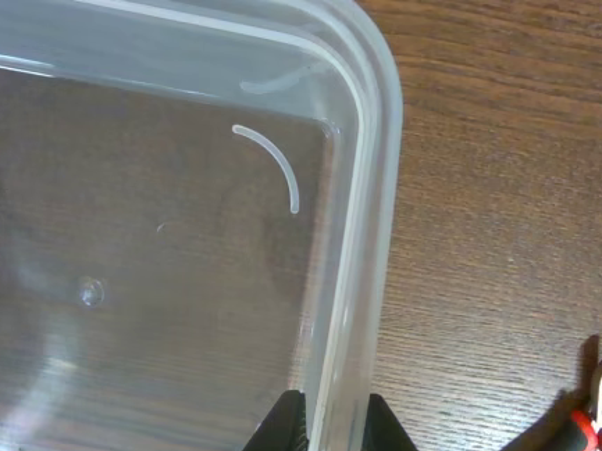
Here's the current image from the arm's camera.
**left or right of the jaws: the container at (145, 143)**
Left

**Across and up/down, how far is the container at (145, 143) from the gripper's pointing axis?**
6.9 cm to the left and 3.7 cm up

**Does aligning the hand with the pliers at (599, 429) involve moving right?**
Yes

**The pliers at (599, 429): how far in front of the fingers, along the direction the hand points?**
Approx. 6.2 cm

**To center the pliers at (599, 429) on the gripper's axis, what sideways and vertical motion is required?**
10.9 cm to the right and 7.0 cm down

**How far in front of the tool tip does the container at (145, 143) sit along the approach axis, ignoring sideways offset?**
Approx. 9.7 cm

